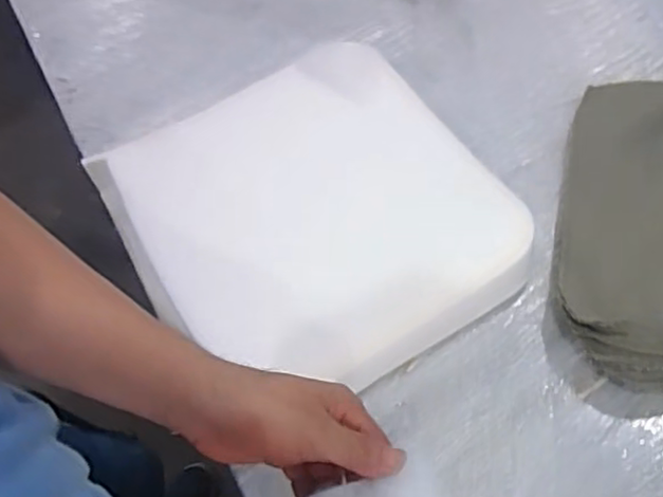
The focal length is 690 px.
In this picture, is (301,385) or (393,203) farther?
(393,203)

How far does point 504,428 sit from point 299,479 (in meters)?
0.292

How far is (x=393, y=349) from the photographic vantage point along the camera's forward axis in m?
0.751

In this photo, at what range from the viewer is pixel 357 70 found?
0.985 m

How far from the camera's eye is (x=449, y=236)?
2.672 feet

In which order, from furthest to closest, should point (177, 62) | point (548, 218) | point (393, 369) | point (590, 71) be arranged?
point (177, 62), point (590, 71), point (548, 218), point (393, 369)

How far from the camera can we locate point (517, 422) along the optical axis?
705 millimetres

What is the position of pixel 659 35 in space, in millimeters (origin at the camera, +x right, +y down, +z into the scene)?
(488, -316, 984)

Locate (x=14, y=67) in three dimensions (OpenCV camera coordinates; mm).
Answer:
(-974, -559, 2344)

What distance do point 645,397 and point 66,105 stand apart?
3.038ft

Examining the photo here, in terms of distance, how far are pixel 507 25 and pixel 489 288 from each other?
51.0 cm

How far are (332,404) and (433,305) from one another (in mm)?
329

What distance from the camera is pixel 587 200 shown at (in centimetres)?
84.2

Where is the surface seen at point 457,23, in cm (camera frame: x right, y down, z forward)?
(20.3, -35.3, 109.1)

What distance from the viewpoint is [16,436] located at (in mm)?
397

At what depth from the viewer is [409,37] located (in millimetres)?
1100

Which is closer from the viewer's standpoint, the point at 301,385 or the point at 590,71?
the point at 301,385

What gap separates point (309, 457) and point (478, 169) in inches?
20.92

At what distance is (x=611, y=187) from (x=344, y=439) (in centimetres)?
57.5

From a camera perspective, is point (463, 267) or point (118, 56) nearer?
point (463, 267)

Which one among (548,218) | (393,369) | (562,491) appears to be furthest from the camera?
(548,218)

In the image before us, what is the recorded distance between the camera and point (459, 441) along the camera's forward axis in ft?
2.333

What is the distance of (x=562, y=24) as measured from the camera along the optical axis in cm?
104.1
